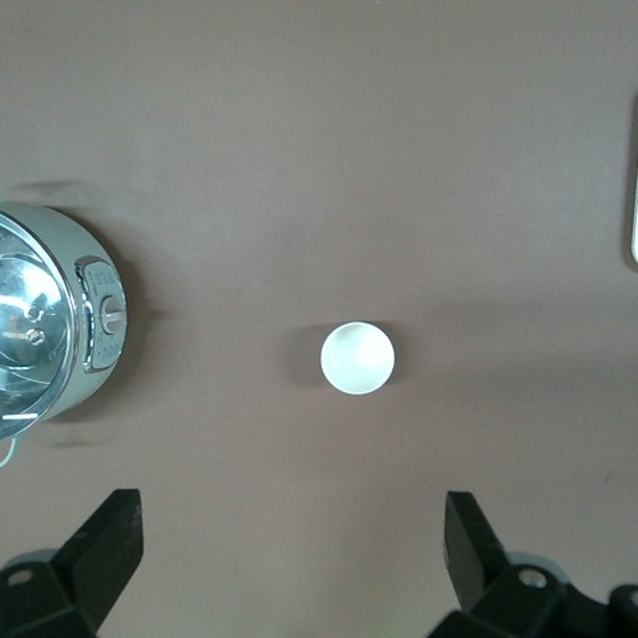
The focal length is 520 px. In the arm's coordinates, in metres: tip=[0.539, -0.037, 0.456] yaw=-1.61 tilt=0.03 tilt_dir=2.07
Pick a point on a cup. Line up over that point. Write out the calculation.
Cup: at (358, 355)
Where the gripper would land: (325, 344)
Gap right in the image: about 0.037 m
Gap up in the image: about -0.017 m
Image right, in the arm's axes = (cos(yaw), sin(yaw)) = (cos(-1.61), sin(-1.61)) = (-0.039, -0.999)
Image up, in the arm's axes = (-sin(yaw), cos(yaw)) = (0.999, -0.039)
Move = gap right * image right + gap up * image up = 0.037 * (-0.039, -0.999) + (-0.017) * (0.999, -0.039) = (-0.018, -0.036) m
New position = tip + move = (0.539, -0.037) + (-0.018, -0.036) = (0.521, -0.073) m
Length of the move = sqrt((-0.018)^2 + (-0.036)^2) = 0.040 m
Lined up to begin with (within 0.02 m)? 0.040 >= 0.02, so no
